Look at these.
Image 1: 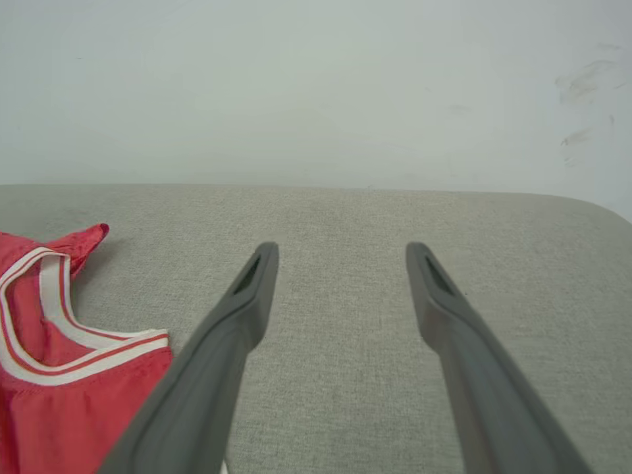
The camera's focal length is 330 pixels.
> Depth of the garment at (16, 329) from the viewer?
24.3 cm
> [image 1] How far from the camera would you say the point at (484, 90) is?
50.0 cm
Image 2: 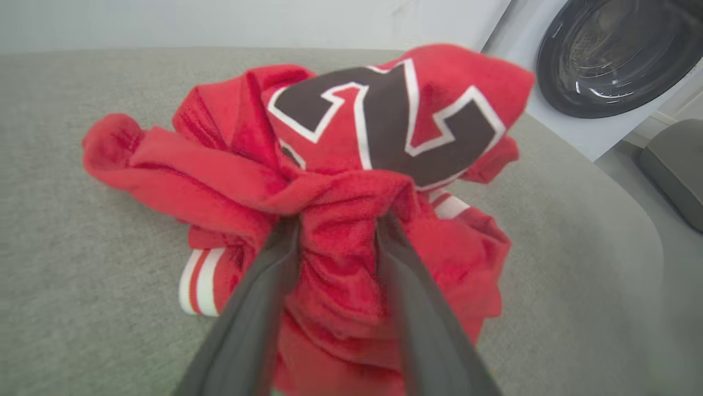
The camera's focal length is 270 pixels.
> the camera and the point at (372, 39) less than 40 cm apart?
no
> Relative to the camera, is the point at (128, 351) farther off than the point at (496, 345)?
no
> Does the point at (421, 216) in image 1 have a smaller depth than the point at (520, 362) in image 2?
no
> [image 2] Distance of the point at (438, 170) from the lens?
9.6 cm
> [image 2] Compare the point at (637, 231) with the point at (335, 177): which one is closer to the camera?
the point at (335, 177)
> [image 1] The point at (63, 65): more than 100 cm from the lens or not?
no
